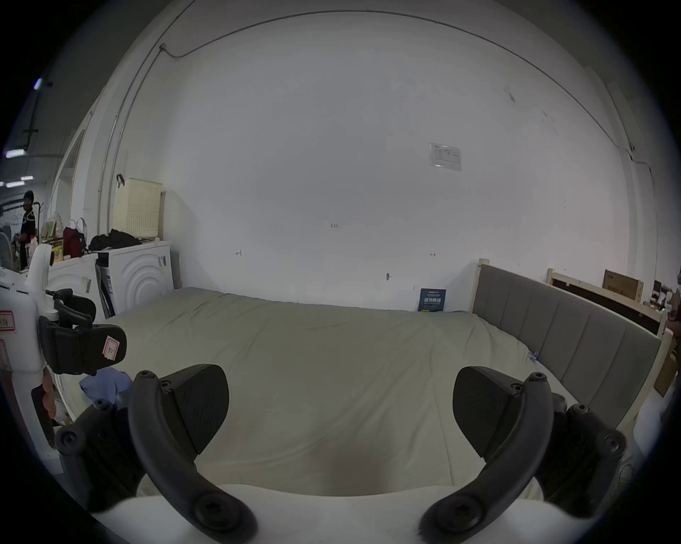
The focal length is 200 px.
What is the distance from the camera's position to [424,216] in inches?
43.93

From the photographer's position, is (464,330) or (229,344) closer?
(229,344)

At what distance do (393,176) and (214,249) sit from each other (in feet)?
4.251

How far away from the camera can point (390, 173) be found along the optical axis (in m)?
1.084

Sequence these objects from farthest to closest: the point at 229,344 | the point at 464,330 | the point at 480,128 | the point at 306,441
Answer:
the point at 480,128
the point at 464,330
the point at 229,344
the point at 306,441

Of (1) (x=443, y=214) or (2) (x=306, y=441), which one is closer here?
(2) (x=306, y=441)

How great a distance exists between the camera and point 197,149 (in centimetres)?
113.0

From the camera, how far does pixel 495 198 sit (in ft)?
3.397

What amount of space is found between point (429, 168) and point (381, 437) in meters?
1.314

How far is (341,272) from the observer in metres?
1.214

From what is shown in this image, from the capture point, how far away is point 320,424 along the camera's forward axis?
1.236 ft

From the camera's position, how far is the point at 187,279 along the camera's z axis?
133.0 centimetres

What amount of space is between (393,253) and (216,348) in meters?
1.027

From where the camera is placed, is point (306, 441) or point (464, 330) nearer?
point (306, 441)

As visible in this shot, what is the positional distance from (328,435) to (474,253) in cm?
127.5

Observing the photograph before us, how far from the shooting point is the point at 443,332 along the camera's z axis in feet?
2.718

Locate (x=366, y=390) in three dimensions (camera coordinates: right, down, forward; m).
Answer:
(0.073, 0.331, 0.498)

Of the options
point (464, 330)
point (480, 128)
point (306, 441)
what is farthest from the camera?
point (480, 128)

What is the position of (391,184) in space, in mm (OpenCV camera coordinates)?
(300, -519, 1097)

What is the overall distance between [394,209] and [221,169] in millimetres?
1215

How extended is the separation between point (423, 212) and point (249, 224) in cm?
109.5

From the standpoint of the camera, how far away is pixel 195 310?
2.855 feet

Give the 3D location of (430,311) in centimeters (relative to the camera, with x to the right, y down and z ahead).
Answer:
(58.0, 25.2, 121.1)
